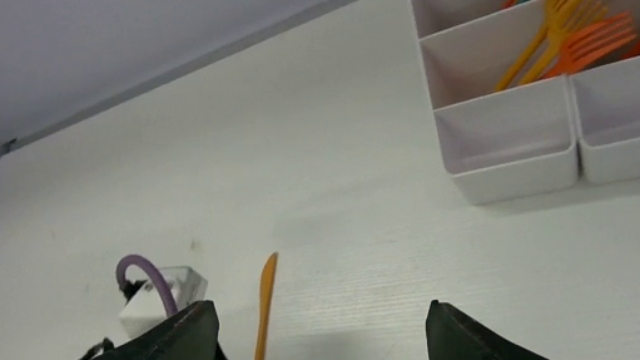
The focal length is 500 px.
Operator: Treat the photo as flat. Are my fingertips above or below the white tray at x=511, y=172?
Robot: Below
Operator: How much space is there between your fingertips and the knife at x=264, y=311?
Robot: Roughly 368 mm
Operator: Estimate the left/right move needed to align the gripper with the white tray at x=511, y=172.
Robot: 144 mm right
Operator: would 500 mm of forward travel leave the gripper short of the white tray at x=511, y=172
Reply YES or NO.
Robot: NO
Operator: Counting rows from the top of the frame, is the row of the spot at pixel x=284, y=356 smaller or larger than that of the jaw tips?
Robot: Larger
